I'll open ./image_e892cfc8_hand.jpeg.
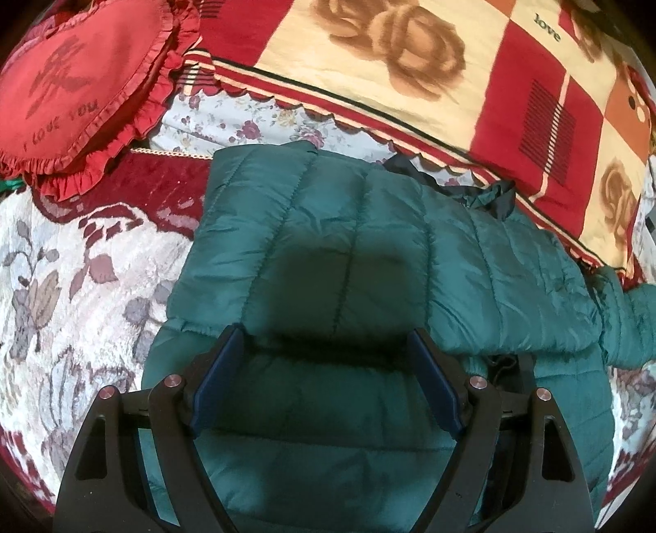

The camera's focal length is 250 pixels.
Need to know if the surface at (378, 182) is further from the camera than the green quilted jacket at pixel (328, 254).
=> Yep
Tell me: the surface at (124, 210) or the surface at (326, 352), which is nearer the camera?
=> The surface at (326, 352)
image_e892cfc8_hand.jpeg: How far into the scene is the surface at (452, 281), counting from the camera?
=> 13.8 centimeters
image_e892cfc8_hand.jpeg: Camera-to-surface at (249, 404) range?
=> 10.5 centimeters
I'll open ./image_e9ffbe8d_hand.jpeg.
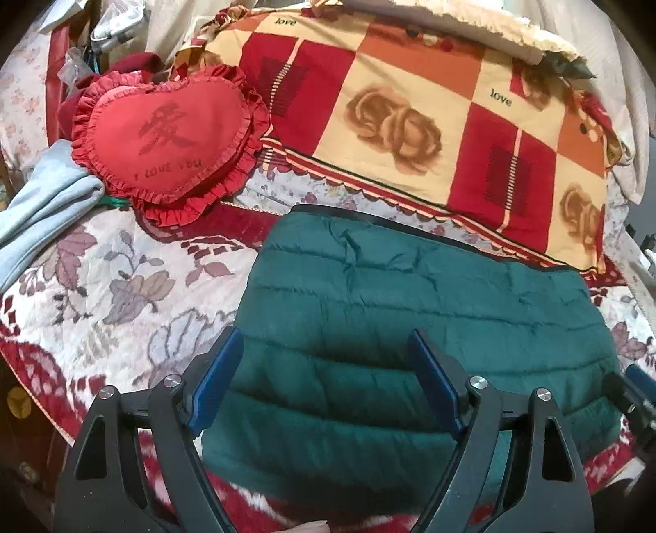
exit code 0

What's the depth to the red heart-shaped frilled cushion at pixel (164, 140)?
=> 36.5 centimeters
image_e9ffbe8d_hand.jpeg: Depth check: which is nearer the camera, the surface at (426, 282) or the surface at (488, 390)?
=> The surface at (488, 390)
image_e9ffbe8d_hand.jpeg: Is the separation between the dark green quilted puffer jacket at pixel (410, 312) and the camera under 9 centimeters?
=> Nope
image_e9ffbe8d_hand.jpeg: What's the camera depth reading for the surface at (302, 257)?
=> 21.1 centimeters
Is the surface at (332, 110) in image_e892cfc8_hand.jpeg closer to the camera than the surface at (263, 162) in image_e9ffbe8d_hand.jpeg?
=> Yep
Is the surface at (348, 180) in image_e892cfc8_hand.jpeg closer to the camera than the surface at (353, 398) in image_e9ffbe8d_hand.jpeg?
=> Nope
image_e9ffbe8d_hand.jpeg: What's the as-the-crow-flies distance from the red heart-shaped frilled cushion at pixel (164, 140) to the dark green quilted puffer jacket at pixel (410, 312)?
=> 49.7 centimeters
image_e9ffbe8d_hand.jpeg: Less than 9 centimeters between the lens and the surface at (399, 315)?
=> Nope
